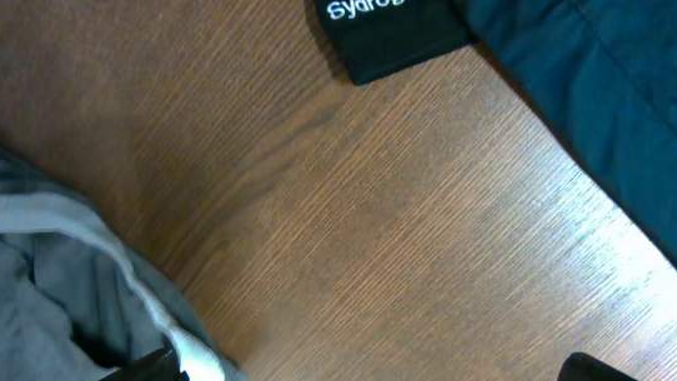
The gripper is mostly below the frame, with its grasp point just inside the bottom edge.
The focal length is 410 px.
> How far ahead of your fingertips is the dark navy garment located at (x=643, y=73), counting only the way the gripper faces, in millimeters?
155 mm
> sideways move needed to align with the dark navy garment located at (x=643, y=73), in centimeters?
14.4 cm right
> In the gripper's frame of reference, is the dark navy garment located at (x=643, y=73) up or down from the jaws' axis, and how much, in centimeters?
5.5 cm up
